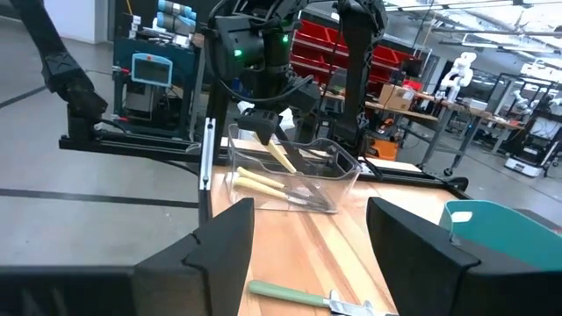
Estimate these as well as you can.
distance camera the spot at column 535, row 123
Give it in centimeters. 420.9cm.
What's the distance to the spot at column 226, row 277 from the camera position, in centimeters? 7.1cm.
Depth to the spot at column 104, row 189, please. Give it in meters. 1.791m.
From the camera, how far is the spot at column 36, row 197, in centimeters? 156.3cm.
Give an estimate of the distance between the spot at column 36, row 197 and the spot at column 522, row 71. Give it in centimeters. 631.9cm.
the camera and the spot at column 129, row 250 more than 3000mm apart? Nope.
